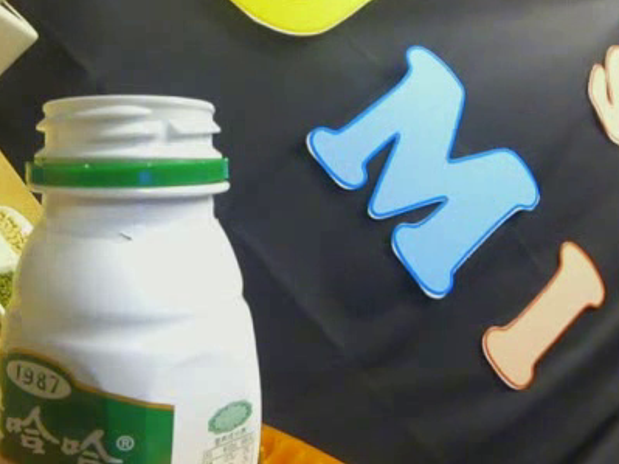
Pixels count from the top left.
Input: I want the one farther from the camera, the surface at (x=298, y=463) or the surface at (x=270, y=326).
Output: surface at (x=270, y=326)
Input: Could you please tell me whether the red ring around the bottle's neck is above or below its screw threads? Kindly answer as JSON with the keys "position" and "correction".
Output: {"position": "below the screw threads", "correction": "The ring is green, not red."}
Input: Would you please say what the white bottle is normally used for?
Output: It is normally used for holding a drink.
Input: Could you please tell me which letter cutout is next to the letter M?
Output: The letter I cutout is next to the letter M.
